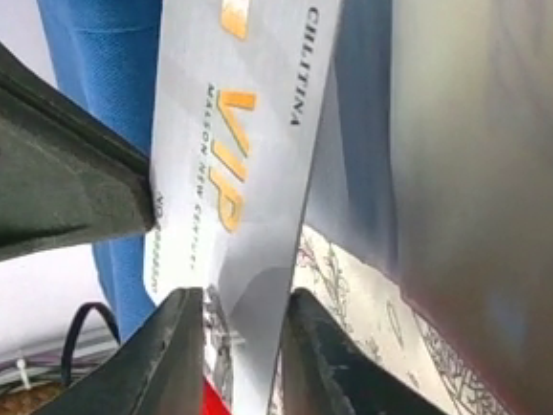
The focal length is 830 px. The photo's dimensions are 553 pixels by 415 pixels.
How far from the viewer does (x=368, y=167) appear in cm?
13.6

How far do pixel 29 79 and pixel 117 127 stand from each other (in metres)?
0.125

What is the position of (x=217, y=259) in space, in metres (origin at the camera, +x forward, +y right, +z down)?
(0.148, -0.011, 0.009)

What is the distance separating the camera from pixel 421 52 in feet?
0.352

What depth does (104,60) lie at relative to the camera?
0.948 ft

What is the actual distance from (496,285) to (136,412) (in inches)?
1.85

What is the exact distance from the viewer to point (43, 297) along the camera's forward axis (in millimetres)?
804

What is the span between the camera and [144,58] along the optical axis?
11.37 inches

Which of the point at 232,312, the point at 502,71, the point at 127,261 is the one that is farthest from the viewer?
the point at 127,261

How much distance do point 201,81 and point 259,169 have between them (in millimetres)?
25

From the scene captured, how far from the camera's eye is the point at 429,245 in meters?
0.119

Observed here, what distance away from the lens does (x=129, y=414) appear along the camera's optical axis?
0.085 m

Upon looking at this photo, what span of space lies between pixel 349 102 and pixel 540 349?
54 mm

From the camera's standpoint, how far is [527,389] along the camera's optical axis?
0.104 m

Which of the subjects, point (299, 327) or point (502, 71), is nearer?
point (502, 71)

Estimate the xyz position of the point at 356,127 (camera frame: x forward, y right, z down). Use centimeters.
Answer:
(13.6, 1.3, -1.3)

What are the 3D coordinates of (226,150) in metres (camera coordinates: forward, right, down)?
(0.141, -0.009, -0.010)

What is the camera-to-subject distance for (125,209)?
0.559 ft

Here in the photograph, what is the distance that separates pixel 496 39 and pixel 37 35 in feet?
1.837

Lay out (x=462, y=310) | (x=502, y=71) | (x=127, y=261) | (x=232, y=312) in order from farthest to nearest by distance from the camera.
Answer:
1. (x=127, y=261)
2. (x=232, y=312)
3. (x=462, y=310)
4. (x=502, y=71)

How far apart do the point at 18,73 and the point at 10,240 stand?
0.037 meters

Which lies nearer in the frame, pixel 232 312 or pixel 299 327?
pixel 299 327

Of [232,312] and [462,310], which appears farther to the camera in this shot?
[232,312]
